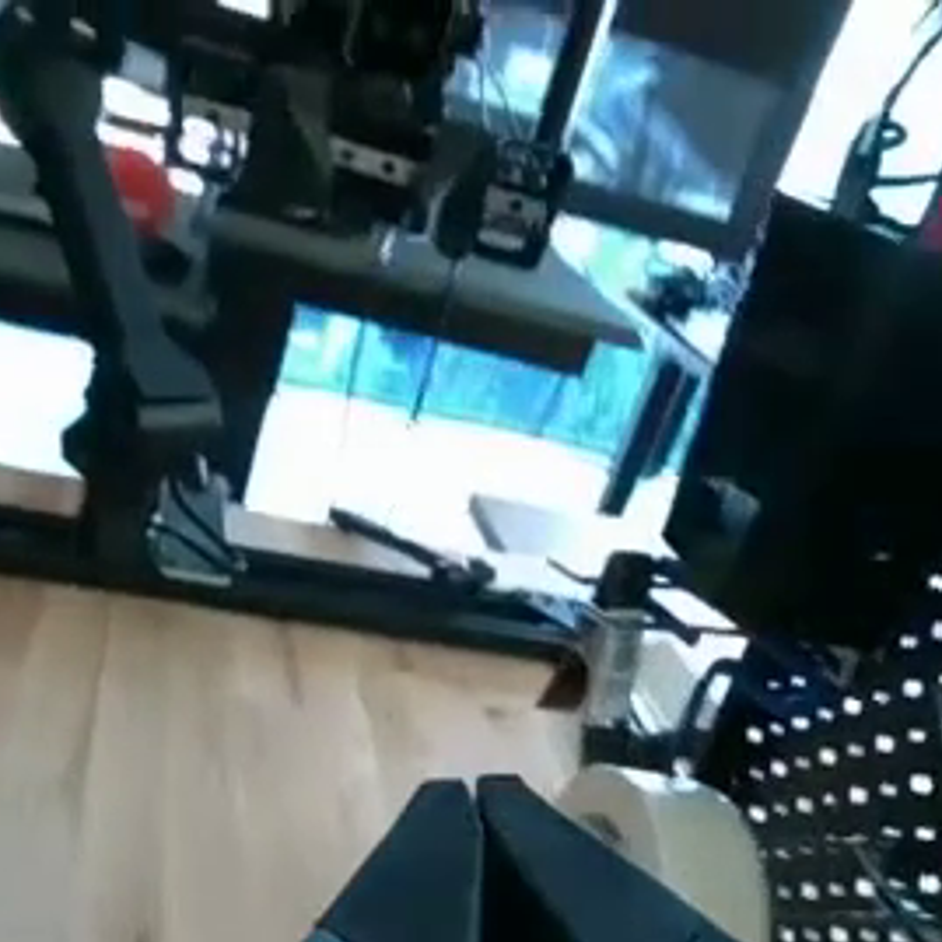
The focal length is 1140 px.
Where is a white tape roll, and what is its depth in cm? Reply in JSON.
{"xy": [667, 821], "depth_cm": 36.5}
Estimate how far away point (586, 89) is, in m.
1.488
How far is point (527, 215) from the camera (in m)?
0.523
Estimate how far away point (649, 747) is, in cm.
46.2
